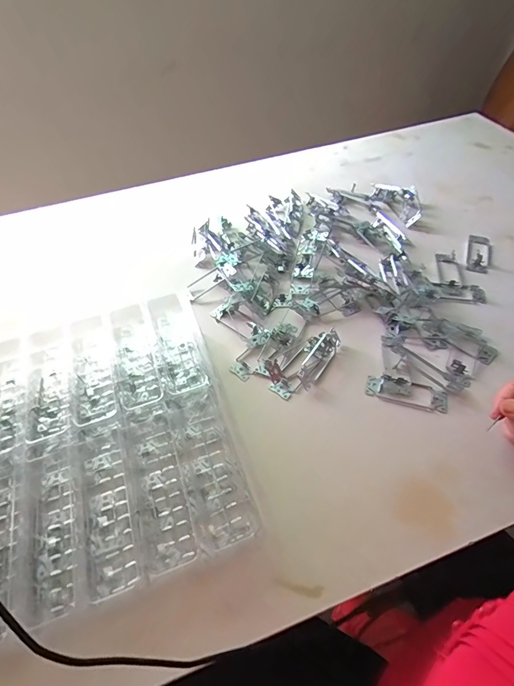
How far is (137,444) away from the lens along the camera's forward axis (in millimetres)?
448

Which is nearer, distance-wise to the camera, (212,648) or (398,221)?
(212,648)

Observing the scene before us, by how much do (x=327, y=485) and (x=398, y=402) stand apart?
0.145 m

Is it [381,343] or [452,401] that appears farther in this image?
[381,343]

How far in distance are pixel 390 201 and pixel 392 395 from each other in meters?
0.470

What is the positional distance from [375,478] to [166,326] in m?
0.342

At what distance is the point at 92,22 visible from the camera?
106.8cm

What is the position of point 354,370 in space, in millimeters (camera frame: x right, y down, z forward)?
(142, 41, 544)

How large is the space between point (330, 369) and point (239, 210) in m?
0.420

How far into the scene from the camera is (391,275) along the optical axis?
25.13 inches

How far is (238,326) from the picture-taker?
1.954 ft

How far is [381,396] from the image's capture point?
1.664ft

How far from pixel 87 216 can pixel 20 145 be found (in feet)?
2.336

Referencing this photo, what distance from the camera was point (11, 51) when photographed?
112.7 cm

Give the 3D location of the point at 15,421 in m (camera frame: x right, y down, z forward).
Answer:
(-0.290, 0.095, 0.447)

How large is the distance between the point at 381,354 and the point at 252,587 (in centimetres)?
34.4

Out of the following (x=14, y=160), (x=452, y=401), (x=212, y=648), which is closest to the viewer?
(x=212, y=648)

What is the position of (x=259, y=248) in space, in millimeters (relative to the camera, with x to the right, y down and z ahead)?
(4, -175, 691)

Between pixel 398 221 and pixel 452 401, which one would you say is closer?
pixel 452 401

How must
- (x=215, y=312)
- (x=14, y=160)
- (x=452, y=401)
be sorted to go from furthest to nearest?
(x=14, y=160) > (x=215, y=312) > (x=452, y=401)

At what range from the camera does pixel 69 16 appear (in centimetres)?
106.6

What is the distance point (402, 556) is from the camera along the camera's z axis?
0.399 metres

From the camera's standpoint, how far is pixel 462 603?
461 mm
